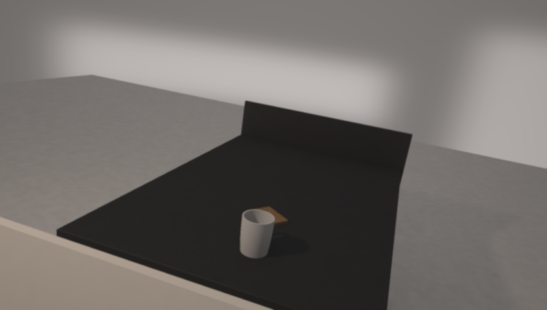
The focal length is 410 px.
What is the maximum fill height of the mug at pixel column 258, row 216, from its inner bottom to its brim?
85 mm
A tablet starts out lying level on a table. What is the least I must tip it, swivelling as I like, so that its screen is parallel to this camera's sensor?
73°
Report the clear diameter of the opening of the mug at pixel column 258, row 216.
71 mm
